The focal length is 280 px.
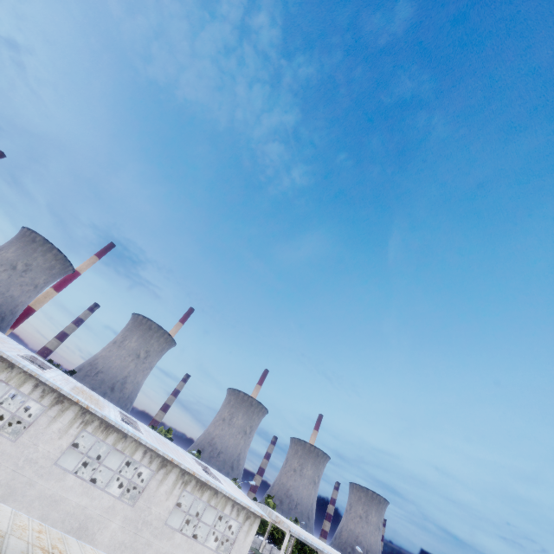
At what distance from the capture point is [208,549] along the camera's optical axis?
62.7 ft

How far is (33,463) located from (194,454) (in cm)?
6439

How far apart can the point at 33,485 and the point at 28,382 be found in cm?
559

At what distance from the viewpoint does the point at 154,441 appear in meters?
21.0

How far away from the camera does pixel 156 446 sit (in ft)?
63.8

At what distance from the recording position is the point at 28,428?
1608 cm

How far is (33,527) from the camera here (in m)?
8.09

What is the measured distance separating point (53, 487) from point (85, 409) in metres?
4.12

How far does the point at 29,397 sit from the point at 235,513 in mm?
16214

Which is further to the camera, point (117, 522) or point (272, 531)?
point (272, 531)

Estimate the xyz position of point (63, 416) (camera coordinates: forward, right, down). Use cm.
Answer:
(1705, -1313, 860)

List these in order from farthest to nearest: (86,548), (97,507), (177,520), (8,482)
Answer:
1. (177,520)
2. (97,507)
3. (8,482)
4. (86,548)

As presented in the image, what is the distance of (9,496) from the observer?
14883mm

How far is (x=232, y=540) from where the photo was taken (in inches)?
866

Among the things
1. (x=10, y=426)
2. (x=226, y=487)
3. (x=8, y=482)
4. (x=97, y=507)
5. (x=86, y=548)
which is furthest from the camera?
(x=10, y=426)

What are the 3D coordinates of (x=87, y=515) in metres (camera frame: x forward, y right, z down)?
(16.33, -11.15, 14.06)

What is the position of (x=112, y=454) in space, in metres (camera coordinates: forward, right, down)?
(30.25, -18.01, 19.43)

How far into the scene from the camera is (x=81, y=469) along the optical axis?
28.5 metres

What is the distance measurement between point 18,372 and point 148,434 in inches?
397

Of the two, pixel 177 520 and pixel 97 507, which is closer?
pixel 97 507

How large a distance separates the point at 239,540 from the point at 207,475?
191 inches

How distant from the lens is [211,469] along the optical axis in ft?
87.8
